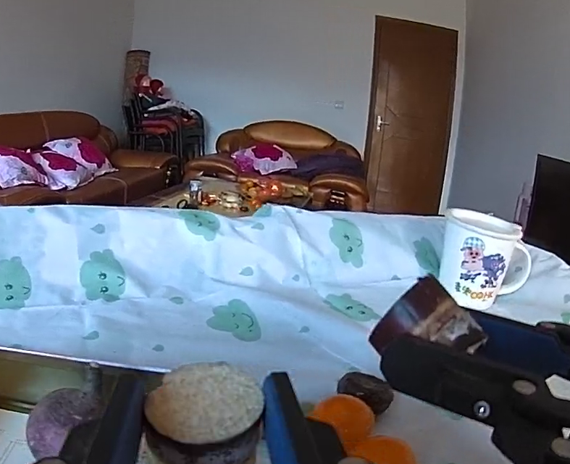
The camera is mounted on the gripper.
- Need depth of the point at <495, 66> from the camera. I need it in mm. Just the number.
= 3399
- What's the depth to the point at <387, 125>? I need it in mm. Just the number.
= 4391
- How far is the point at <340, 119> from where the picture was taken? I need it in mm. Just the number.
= 4411
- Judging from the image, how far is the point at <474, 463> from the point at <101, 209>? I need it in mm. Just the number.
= 410
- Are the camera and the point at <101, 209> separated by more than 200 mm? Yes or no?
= Yes.
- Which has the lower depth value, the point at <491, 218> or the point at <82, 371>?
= point at <82, 371>
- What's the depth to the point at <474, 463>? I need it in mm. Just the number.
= 234
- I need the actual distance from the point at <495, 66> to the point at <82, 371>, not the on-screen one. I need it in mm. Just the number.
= 4064
